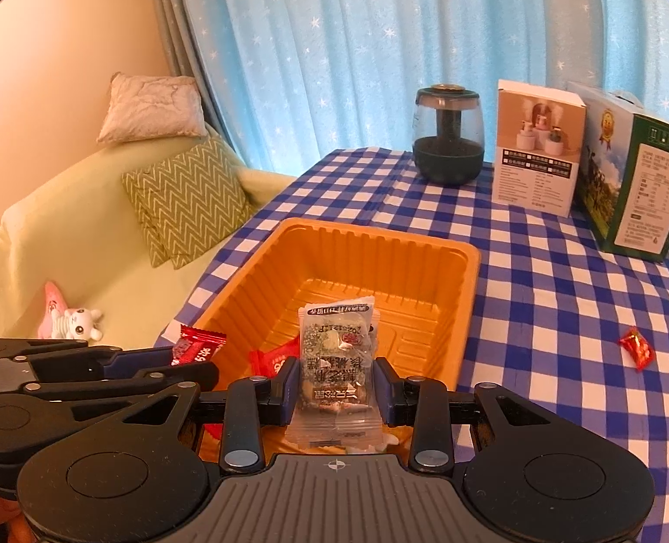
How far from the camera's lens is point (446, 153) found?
19.37 inches

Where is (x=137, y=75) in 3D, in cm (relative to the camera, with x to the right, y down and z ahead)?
(-84.2, -85.5, 102.1)

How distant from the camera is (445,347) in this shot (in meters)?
0.23

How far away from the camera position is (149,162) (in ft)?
3.36

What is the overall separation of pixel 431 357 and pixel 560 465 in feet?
0.74

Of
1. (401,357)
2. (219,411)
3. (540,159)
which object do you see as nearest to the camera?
(219,411)

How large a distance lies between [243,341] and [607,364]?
1.204ft

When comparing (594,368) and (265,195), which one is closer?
(594,368)

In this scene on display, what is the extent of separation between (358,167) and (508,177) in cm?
30.3

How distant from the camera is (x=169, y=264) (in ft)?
3.52

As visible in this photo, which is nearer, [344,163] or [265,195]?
[344,163]

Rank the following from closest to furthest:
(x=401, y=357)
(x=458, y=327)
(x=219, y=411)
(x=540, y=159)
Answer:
(x=219, y=411), (x=458, y=327), (x=401, y=357), (x=540, y=159)

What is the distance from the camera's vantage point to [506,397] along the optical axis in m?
0.08

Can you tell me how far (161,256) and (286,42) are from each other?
2.844 ft

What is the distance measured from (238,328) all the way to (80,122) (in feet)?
4.47

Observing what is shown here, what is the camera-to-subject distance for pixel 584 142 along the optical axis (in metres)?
0.38

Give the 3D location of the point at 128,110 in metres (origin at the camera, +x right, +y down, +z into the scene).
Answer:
(-0.785, -0.624, 0.948)

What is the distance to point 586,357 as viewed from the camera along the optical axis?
240 millimetres

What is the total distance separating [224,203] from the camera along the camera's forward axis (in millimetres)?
1116

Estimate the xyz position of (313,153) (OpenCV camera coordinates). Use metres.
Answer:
(-0.074, -0.422, 1.111)

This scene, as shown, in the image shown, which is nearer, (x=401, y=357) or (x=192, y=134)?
(x=401, y=357)

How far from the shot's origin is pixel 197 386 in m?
0.09
